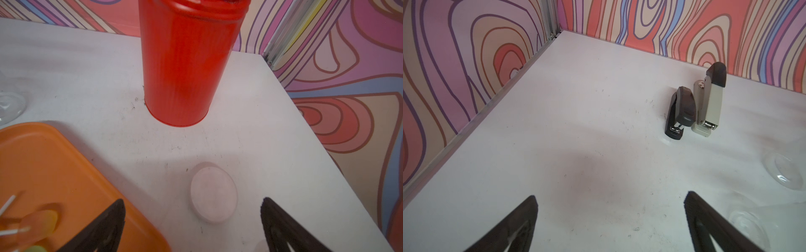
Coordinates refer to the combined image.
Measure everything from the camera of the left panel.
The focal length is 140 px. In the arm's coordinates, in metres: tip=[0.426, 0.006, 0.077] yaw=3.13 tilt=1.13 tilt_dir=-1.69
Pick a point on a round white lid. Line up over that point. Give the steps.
Round white lid: at (213, 192)
Where the gripper would land: (181, 218)
Gap right in the picture ≈ 0.033 m
Gap up in the picture ≈ 0.023 m
Picture right, in the arm's axes = (cos(yaw), sin(yaw)) = (cos(3.13), sin(3.13)) = (-1.000, 0.012)
Picture up, in the arm's axes = (-sin(yaw), cos(yaw)) = (-0.012, -1.000)
Move = gap right × picture right + gap up × picture up = 0.033 × (-1.000, 0.012) + 0.023 × (-0.012, -1.000) = (-0.033, -0.023) m
Goal = tip + move = (0.426, 0.006) + (-0.033, -0.023) = (0.393, -0.017) m
Distance to move = √((-0.033)² + (-0.023)²) = 0.040 m
Already lined up (within 0.02 m)? 0.040 ≥ 0.02, so no
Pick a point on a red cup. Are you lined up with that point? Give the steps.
Red cup: at (185, 65)
Where the gripper would land: (181, 218)
Gap right in the picture ≈ -0.017 m, after correcting for the viewing angle (in raw pixels, the point is right of the landing spot)
Gap up in the picture ≈ 0.106 m
Picture right, in the arm's axes = (cos(yaw), sin(yaw)) = (cos(3.13), sin(3.13)) = (-1.000, 0.012)
Picture up, in the arm's axes = (-sin(yaw), cos(yaw)) = (-0.012, -1.000)
Move = gap right × picture right + gap up × picture up = -0.017 × (-1.000, 0.012) + 0.106 × (-0.012, -1.000) = (0.016, -0.106) m
Goal = tip + move = (0.426, 0.006) + (0.016, -0.106) = (0.442, -0.100) m
Distance to move = √(0.016² + (-0.106)²) = 0.107 m
Lined up (within 0.02 m)? 0.107 ≥ 0.02, so no
